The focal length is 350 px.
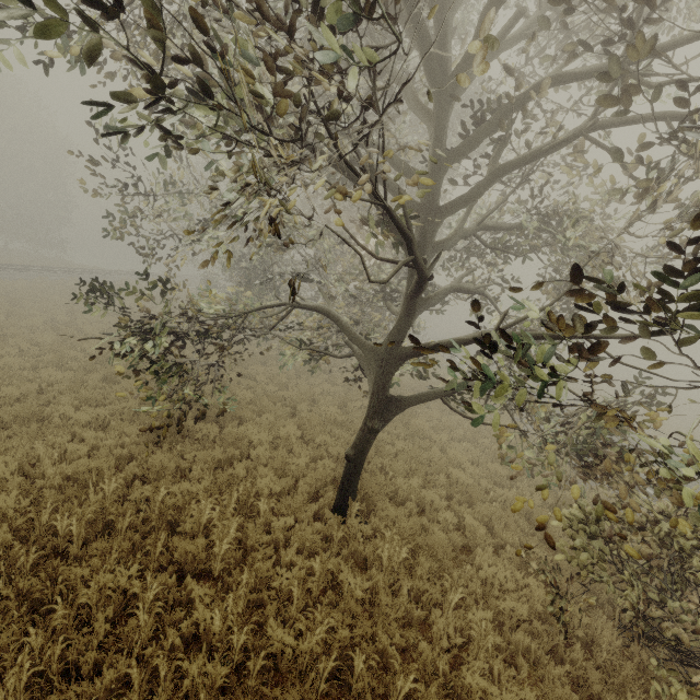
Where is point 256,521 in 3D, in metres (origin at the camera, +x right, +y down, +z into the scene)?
(-1.72, 3.14, 6.43)

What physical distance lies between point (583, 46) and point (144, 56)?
512cm

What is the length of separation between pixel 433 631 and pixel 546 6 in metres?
10.5

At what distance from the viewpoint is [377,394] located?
673cm

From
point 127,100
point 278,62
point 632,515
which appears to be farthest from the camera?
point 278,62

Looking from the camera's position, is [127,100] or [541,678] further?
[541,678]

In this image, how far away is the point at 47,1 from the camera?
190 cm

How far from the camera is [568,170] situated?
557 cm

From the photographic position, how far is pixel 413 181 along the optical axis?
2.17 meters

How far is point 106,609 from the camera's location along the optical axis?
4410 millimetres

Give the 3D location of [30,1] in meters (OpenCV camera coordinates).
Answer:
(-1.70, -1.85, 1.86)

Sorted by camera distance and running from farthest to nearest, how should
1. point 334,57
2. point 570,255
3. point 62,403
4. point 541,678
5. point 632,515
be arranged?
point 62,403
point 570,255
point 541,678
point 632,515
point 334,57

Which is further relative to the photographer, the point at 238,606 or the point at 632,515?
the point at 238,606

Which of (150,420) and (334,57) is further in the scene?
(150,420)

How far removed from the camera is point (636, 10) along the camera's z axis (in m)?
4.45

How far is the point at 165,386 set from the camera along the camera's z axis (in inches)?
266

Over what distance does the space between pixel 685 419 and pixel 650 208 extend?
31294 mm

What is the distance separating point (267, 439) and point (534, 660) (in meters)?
6.65

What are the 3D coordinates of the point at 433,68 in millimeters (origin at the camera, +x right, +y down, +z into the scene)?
(1310, -4410, 5480)

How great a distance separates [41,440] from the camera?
24.3ft
